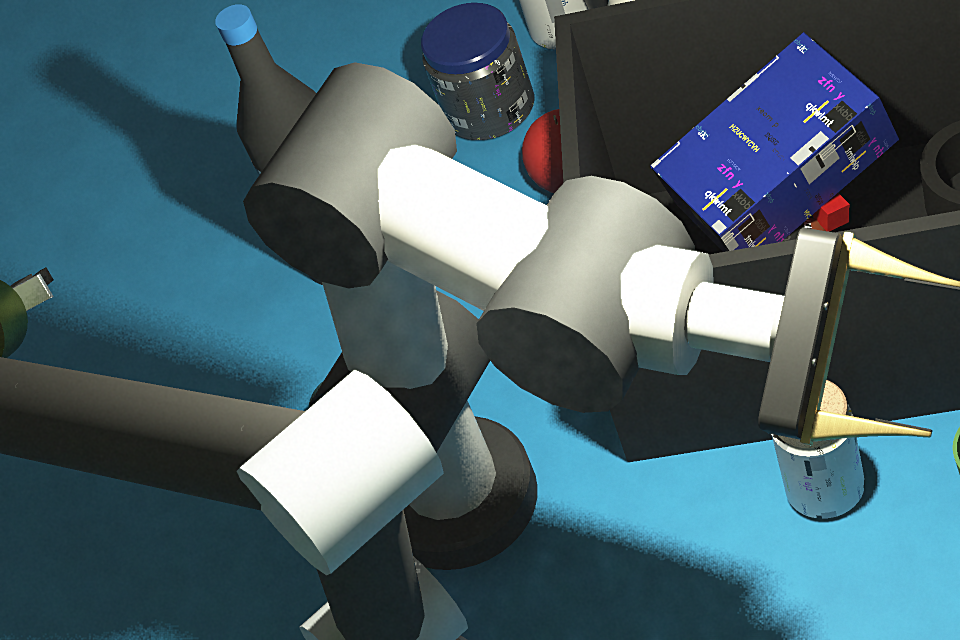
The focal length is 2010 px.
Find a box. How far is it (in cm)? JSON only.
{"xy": [776, 149], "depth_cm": 157.8}
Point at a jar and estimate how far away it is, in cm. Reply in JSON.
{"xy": [477, 71], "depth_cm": 183.7}
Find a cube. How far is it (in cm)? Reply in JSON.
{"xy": [833, 213], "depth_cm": 161.1}
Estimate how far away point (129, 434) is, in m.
1.233
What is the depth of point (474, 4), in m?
1.872
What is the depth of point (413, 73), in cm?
198.9
